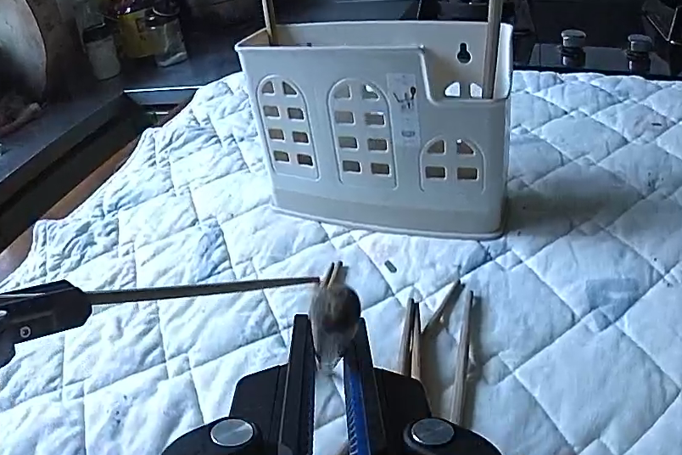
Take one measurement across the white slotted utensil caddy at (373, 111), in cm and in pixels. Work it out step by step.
Real size ≈ 15.4 cm
Edges: (373, 22), (373, 228)
Size in the image = 228 - 22 = 206 px
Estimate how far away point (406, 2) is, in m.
1.070
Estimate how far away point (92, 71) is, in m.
0.978
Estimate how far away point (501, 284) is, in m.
0.323
